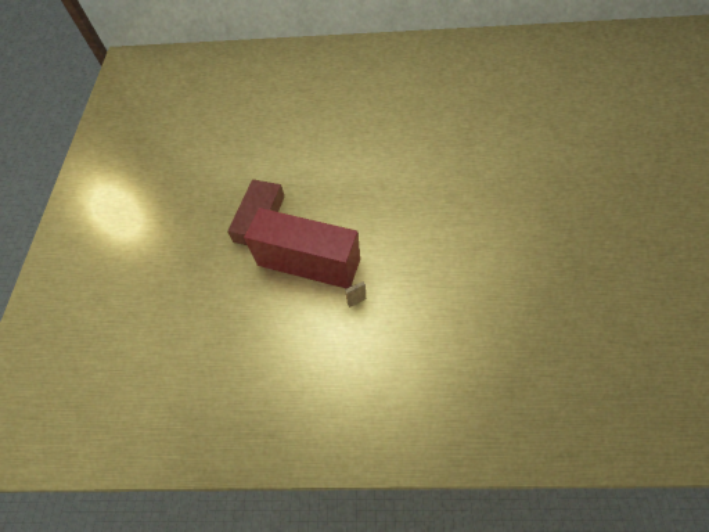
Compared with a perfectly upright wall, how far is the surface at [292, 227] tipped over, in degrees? 90°
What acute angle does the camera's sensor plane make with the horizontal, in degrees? 30°
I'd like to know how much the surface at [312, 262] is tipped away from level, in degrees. 90°
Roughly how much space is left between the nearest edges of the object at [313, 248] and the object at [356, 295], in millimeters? 22 millimeters
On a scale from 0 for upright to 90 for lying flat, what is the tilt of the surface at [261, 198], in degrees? 90°
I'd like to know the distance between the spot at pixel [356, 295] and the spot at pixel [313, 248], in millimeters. 106 millimeters
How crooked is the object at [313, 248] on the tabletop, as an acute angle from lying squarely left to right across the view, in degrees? 18°
